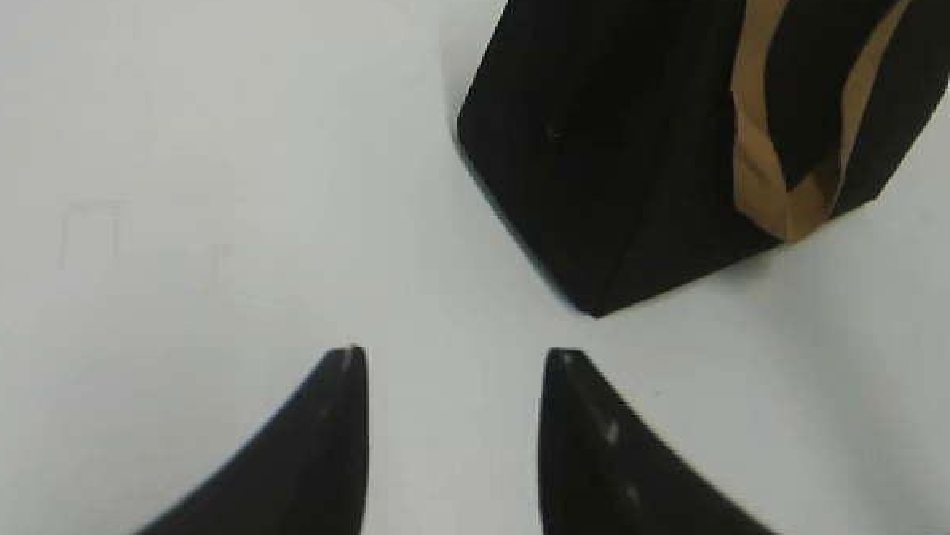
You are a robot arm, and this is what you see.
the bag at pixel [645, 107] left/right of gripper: right
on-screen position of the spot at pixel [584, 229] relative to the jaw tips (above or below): above
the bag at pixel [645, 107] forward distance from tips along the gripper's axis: 9 in
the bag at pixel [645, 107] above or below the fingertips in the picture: above
